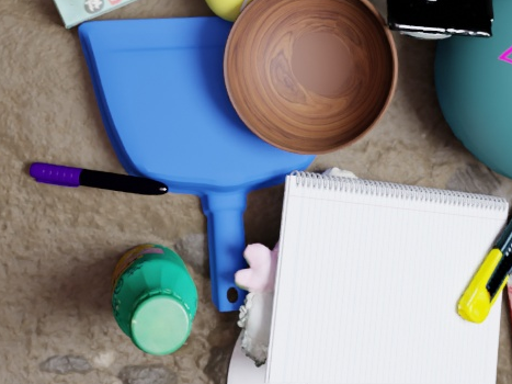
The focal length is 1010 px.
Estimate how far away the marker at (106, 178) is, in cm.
87.2
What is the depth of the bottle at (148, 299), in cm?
80.9
